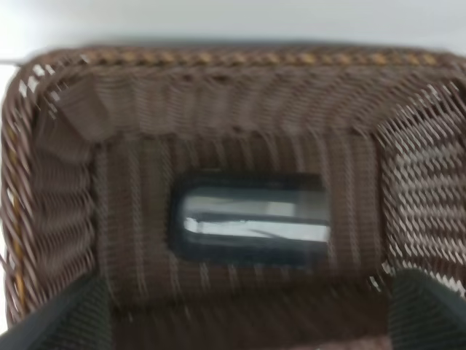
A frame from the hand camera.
Along where the gripper points, the separation between its tips and the grey cup seen at (251, 222) is 16.1 cm.
With respect to the gripper tips, the lateral displacement of the grey cup seen at (251, 222) is 0.7 cm right.
